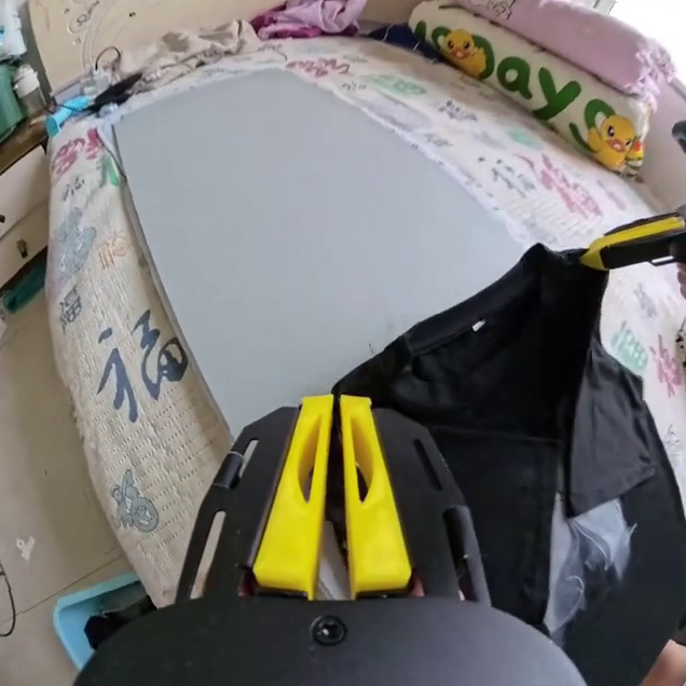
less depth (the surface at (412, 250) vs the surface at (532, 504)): surface at (532, 504)
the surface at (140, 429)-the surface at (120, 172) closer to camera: surface at (140, 429)
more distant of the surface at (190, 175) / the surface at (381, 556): surface at (190, 175)
